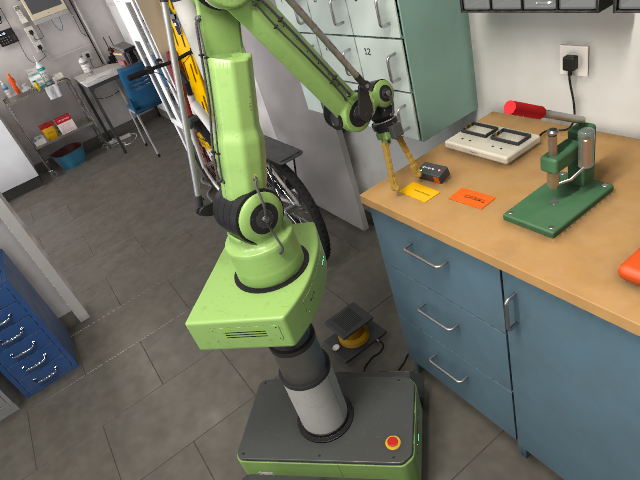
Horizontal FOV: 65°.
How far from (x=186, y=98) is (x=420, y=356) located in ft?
9.295

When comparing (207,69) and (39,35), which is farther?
(39,35)

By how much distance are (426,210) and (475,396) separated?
2.303 feet

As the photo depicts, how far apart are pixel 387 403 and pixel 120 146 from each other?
14.763 ft

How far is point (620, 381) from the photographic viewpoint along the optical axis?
1.039 m

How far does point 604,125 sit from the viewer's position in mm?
1407

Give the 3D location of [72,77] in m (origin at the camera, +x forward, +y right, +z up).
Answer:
(5.426, -2.690, 1.766)

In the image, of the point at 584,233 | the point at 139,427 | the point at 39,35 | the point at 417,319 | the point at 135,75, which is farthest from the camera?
the point at 39,35

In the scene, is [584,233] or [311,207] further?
[311,207]

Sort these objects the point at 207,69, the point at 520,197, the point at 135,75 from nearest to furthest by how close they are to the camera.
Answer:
the point at 207,69, the point at 520,197, the point at 135,75

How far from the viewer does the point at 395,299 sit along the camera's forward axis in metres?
1.763

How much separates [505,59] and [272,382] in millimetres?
1366

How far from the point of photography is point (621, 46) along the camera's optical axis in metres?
1.257

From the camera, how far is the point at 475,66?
1675 mm

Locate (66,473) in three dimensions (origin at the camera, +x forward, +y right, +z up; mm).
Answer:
(2102, -1067, -983)

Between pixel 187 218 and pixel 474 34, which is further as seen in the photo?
pixel 187 218

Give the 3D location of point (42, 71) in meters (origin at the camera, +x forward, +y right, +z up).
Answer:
(5.014, -2.787, 1.692)

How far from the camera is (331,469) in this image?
1569mm

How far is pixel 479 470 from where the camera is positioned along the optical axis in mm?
1638

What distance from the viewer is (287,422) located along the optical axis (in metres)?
1.704

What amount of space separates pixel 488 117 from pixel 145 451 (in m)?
1.872

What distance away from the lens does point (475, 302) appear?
1.339 meters

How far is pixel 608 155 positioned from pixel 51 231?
414.4 cm
